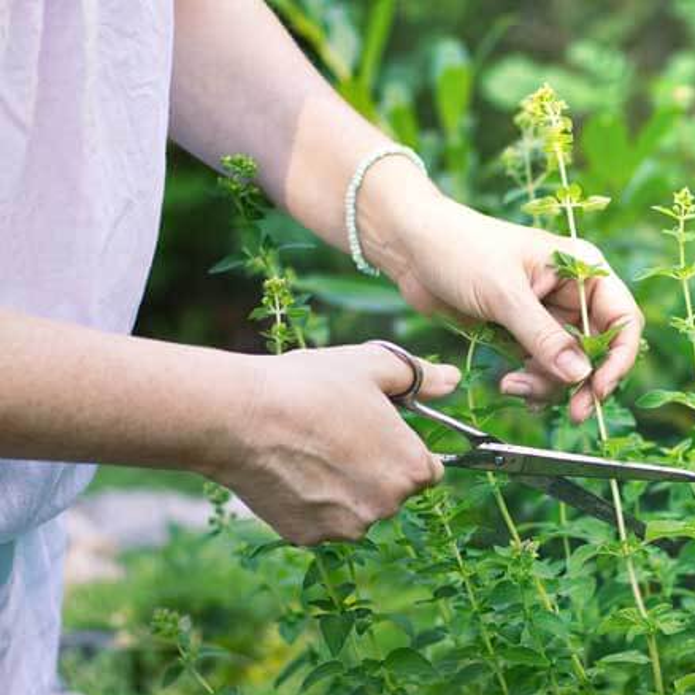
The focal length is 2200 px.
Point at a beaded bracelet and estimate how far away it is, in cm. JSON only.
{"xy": [354, 194], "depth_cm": 119.0}
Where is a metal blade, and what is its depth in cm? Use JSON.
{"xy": [559, 465], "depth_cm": 109.1}
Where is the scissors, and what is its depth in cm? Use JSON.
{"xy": [535, 457], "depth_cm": 108.6}
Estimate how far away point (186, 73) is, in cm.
119.3
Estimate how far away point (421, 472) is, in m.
1.008
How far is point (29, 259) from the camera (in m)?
1.054
